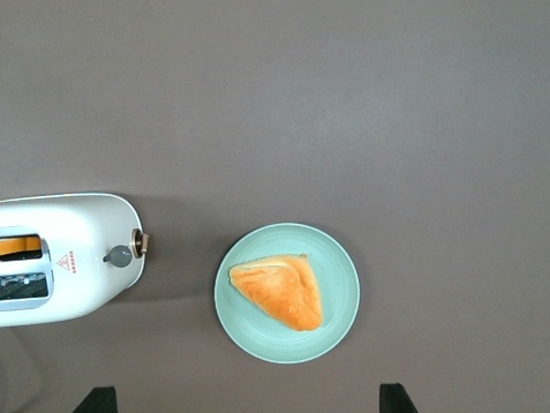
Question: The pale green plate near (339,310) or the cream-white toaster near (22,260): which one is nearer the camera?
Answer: The cream-white toaster

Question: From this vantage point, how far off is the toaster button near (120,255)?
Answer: About 48.2 cm

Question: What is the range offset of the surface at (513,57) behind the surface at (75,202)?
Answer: About 8.4 cm

